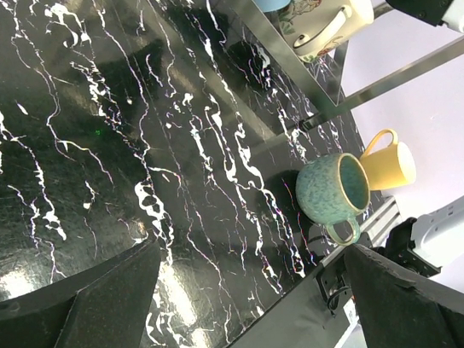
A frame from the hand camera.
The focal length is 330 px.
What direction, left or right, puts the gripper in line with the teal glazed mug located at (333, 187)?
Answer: Right.
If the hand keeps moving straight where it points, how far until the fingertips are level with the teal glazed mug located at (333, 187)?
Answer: 24.5 centimeters.
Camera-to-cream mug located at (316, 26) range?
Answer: 48.2 centimeters.
